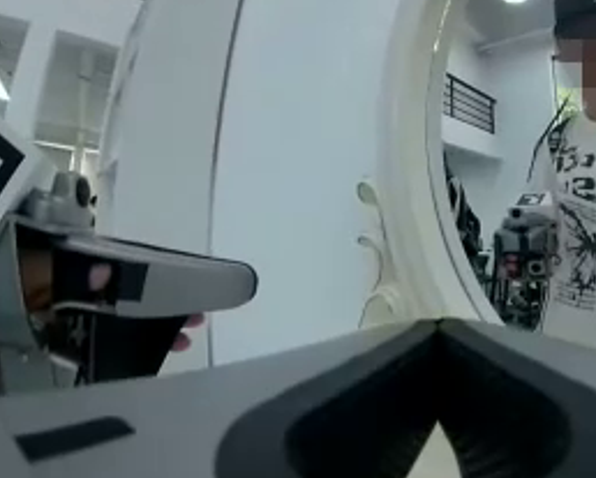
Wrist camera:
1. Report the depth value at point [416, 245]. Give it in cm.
Looks like 33.9cm.
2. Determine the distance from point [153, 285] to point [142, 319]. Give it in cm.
About 3.1cm.
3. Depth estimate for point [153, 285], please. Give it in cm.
The camera is 19.1cm from point [153, 285].
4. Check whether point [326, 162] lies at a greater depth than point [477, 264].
Yes.
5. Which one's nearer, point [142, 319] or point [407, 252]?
Point [142, 319] sits closer.
